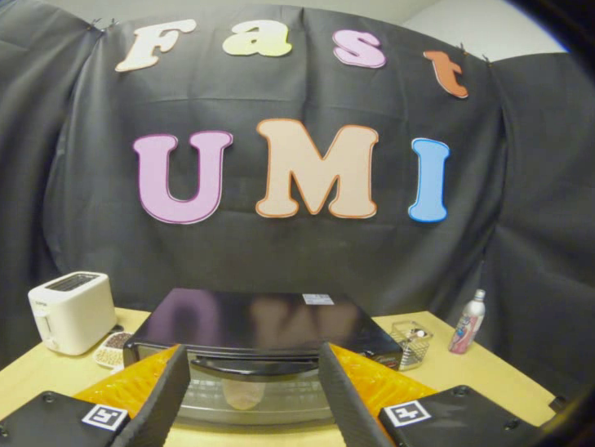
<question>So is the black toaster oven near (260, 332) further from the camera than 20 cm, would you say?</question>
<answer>Yes</answer>
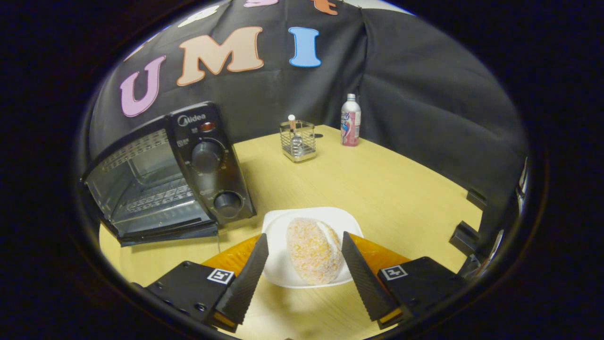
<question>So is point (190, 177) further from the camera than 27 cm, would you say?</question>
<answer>No</answer>
